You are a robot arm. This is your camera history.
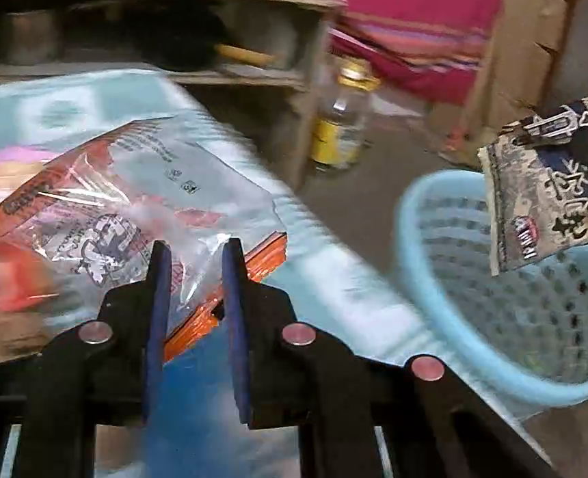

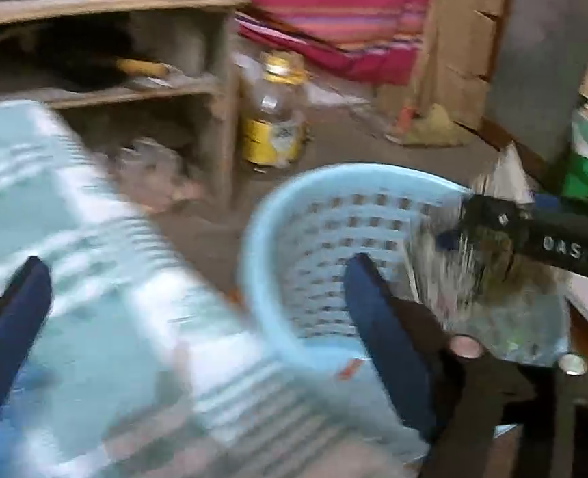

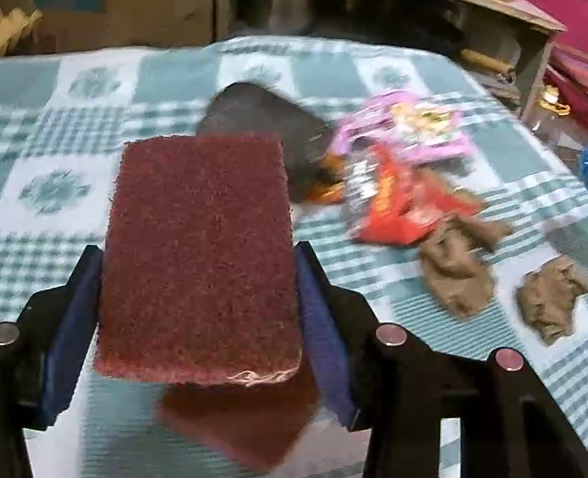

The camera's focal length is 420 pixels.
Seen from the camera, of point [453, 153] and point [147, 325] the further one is point [453, 153].
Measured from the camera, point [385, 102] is 13.5 inches away.
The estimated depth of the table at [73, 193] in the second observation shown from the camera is 12.0 inches.
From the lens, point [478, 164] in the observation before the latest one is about 58.4 inches away.
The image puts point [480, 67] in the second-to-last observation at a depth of 59.3 inches.
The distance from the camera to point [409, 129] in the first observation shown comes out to 64.6 inches.
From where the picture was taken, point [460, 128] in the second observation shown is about 64.2 inches away.
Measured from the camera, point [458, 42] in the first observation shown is 54.7 inches away.
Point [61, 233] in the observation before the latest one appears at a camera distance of 10.8 inches.
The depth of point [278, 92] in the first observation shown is 38.6 inches.
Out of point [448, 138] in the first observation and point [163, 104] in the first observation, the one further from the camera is point [448, 138] in the first observation.
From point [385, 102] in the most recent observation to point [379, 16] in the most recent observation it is 29.2 inches.
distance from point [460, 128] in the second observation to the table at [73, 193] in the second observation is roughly 64.6 inches
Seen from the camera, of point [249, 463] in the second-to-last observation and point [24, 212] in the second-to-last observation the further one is point [24, 212] in the second-to-last observation.
